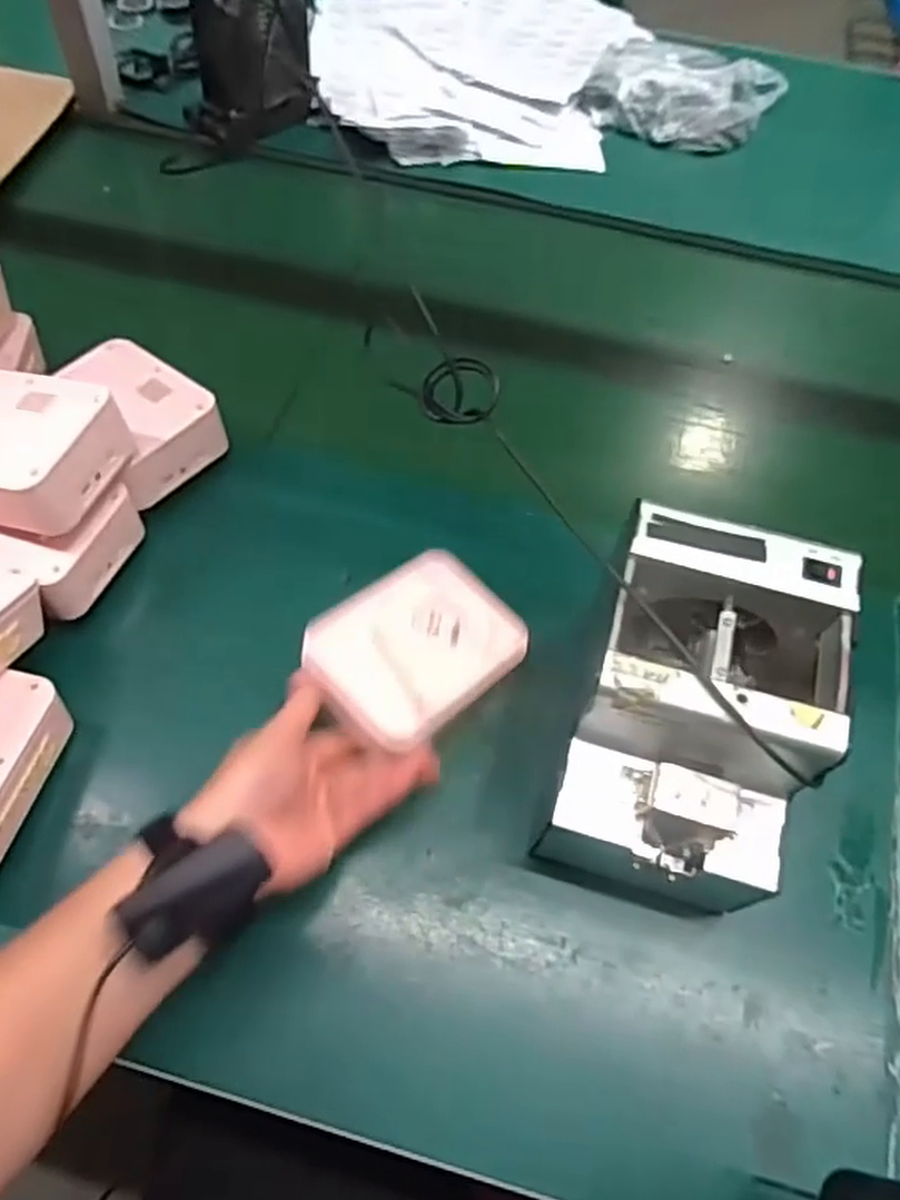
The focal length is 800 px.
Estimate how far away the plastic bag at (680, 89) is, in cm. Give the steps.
Opposite edges: (590, 75), (767, 112)
True size ~ 20.7 cm
Size in the image = sqrt((767 - 590)**2 + (112 - 75)**2) = 181 px
Distance = focal length * true size / size in the image = 800 * 20.7 / 181 = 91.5 cm
